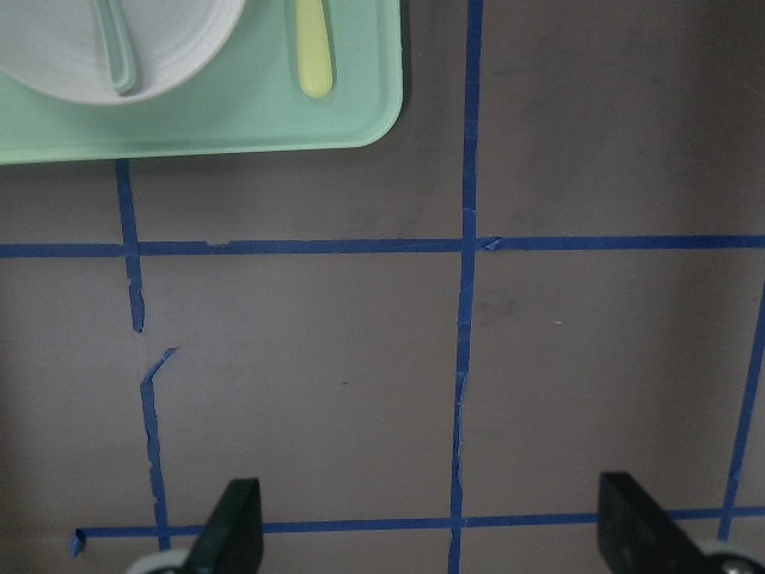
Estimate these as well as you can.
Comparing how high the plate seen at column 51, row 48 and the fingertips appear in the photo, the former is higher.
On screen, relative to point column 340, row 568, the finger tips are higher.
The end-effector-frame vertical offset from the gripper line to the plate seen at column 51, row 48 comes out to 7.6 in up.
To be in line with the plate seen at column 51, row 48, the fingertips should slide 9.1 in to the left.
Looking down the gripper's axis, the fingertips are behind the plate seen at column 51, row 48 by 8.5 in.
